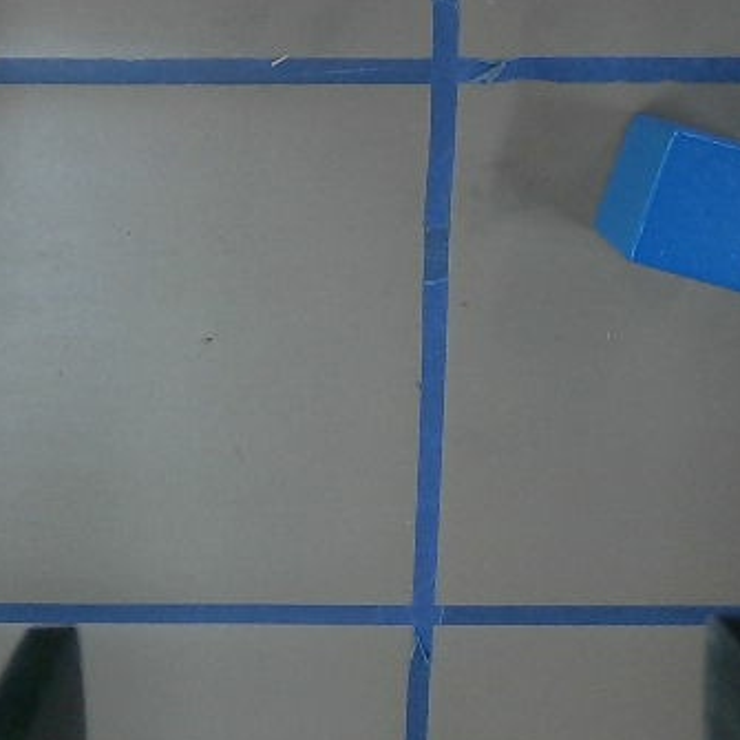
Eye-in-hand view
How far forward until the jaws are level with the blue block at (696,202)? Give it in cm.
20.4
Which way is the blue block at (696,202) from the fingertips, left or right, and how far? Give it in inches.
4.8 right
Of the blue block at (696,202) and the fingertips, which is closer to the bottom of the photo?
the fingertips
